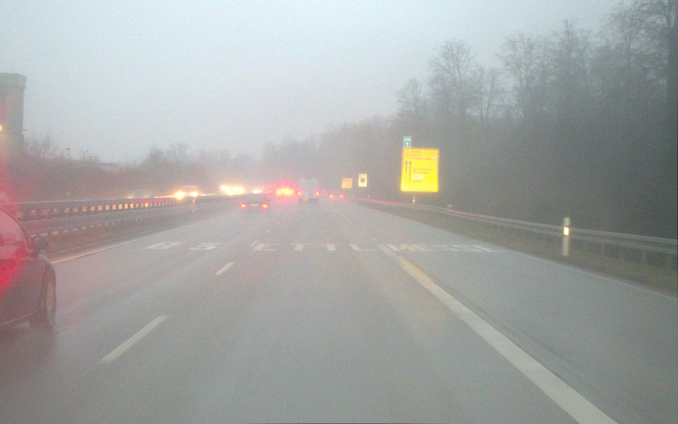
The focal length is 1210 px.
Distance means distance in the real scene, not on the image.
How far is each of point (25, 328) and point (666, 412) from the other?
606cm

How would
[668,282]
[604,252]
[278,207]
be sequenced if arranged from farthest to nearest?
[278,207] → [604,252] → [668,282]

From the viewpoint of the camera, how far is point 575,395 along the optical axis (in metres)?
8.90

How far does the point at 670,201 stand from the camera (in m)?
39.4

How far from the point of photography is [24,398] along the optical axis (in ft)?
28.3

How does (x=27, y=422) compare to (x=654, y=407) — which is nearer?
(x=27, y=422)

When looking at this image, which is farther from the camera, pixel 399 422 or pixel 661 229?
pixel 661 229

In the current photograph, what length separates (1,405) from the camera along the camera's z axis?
8226 mm

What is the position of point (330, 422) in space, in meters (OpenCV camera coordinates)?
(-0.04, 1.40, 7.97)

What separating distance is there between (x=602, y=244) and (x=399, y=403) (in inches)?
860

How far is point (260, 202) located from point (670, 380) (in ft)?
195

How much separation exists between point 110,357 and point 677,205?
31501 mm

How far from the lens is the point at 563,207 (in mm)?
29908

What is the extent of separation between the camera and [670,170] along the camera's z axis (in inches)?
2432

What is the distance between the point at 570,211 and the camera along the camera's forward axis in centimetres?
2990

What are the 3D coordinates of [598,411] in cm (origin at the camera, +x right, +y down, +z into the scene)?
(183, 142, 847)

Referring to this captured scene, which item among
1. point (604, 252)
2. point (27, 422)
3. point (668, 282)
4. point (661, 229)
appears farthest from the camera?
point (661, 229)

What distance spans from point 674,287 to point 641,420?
1177 centimetres

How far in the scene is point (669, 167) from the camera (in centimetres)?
6210

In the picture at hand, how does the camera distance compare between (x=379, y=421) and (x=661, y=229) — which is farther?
(x=661, y=229)

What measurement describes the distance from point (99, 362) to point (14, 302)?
1073 mm

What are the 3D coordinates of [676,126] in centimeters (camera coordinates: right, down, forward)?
(1730, -411, 6163)

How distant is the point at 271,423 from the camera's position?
801cm
